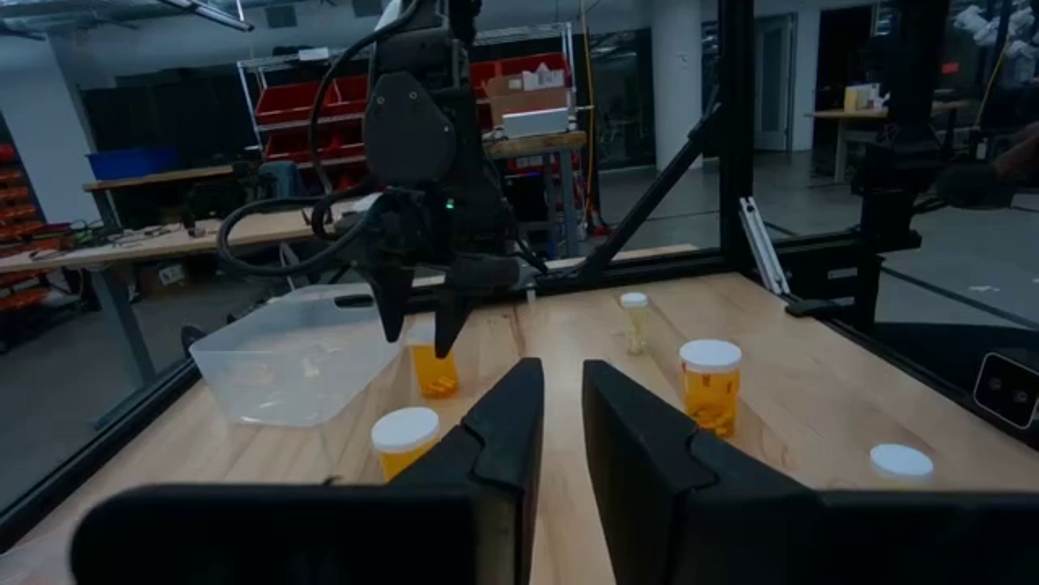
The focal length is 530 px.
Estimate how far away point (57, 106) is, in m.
4.276
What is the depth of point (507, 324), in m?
0.683
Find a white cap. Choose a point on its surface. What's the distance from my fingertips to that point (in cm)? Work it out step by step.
Where the fingertips would meet: pixel (571, 389), depth ≈ 11.0 cm
White cap: pixel (406, 429), depth ≈ 34.7 cm
Ahead = object depth - fingertip depth = 34.7 - 11.0 = 23.7 cm
Right of the fingertips ≈ -8.7 cm
Down from the fingertips ≈ 6.8 cm
Total distance = √(ahead² + right² + down²) = √(23.7² + (-8.7)² + 6.8²) = 26.1 cm
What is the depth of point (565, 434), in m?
0.436
